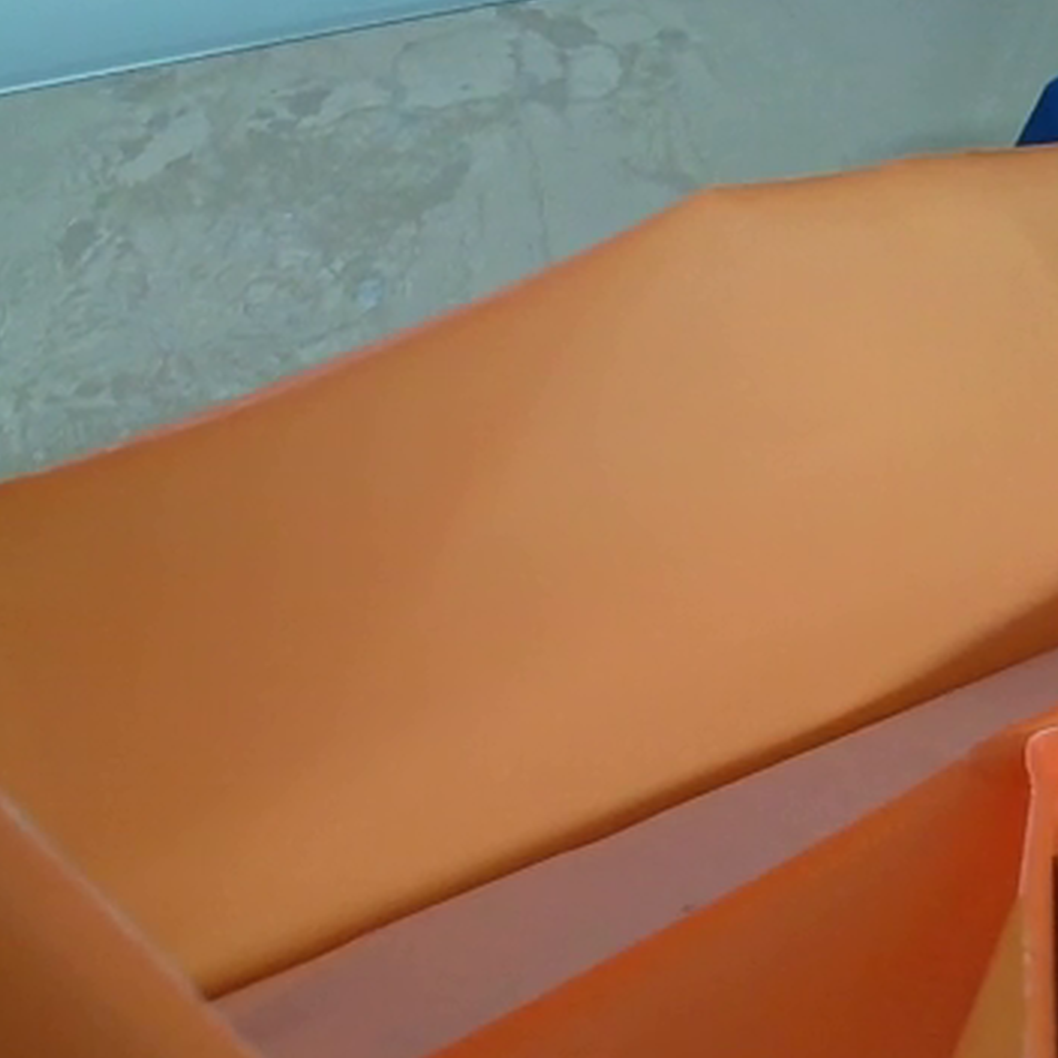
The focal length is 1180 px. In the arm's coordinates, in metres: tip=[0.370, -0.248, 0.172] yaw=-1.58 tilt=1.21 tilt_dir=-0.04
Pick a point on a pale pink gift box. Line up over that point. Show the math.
Pale pink gift box: at (713, 834)
Spot straight below the gripper: (445, 1019)
Error right in the image ≈ 0.029 m
Error up in the image ≈ 0.020 m
Image right, in the arm's axes = (cos(yaw), sin(yaw)) = (cos(-1.58), sin(-1.58)) = (-0.009, -1.000)
Image up, in the arm's axes = (-sin(yaw), cos(yaw)) = (1.000, -0.009)
Move = error right * image right + error up * image up = 0.029 * (-0.009, -1.000) + 0.020 * (1.000, -0.009) = (0.020, -0.029) m
Goal = tip + move = (0.370, -0.248) + (0.020, -0.029) = (0.390, -0.277) m
Length of the move = sqrt(0.020^2 + (-0.029)^2) = 0.035 m
Lined up already (within 0.02 m)? 0.035 >= 0.02, so no
